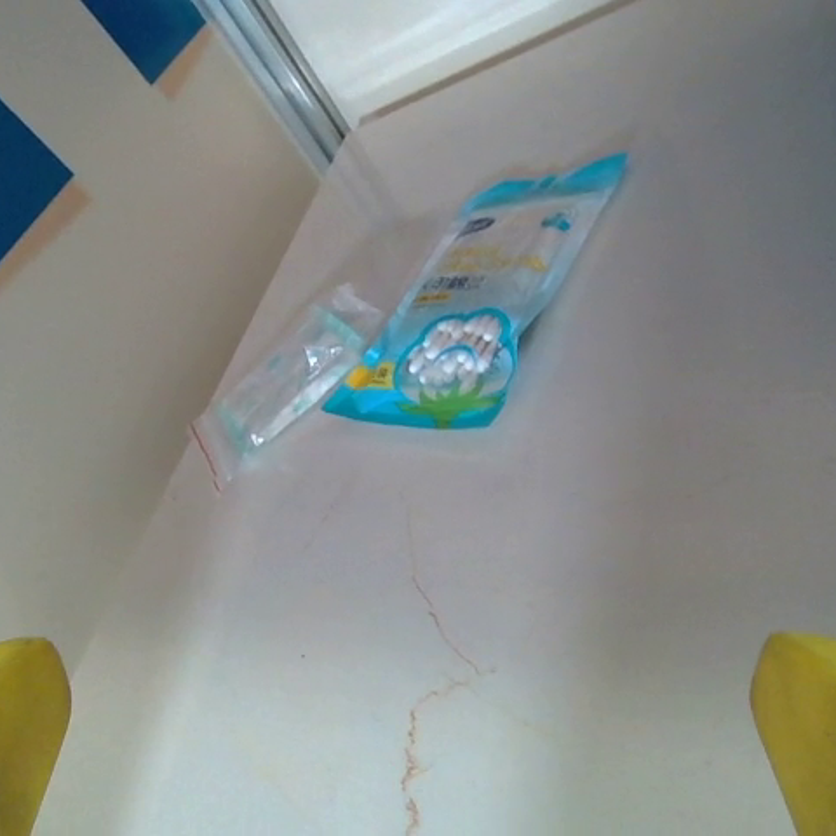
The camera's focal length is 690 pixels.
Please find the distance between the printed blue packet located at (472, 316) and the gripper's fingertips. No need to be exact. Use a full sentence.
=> The distance separating the printed blue packet located at (472, 316) from the fingertips is 0.23 metres.
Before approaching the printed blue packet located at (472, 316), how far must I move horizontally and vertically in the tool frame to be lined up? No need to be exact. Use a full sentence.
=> Aligning the claw with the printed blue packet located at (472, 316) in the gripper frame takes 0.03 metres right and 0.02 metres down.
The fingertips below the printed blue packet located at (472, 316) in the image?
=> Yes.
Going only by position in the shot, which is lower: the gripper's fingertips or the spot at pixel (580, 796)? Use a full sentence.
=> The spot at pixel (580, 796) is lower in the shot.
